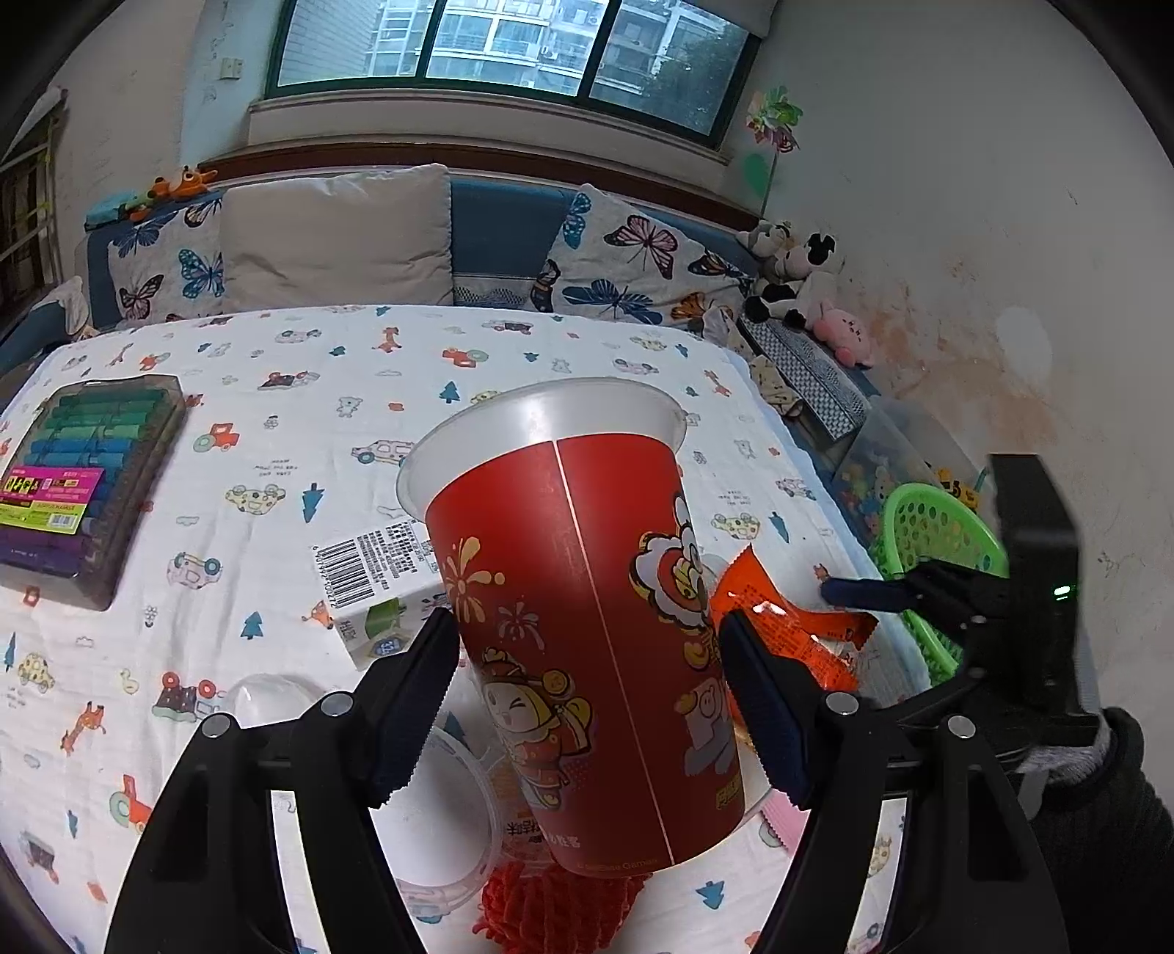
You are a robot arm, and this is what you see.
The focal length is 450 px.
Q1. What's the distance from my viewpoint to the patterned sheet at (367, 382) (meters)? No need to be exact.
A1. about 0.36m

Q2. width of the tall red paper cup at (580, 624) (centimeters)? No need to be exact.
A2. about 6cm

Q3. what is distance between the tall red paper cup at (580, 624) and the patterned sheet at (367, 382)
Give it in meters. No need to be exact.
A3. about 0.35m

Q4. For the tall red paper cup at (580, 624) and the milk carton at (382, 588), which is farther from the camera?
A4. the milk carton

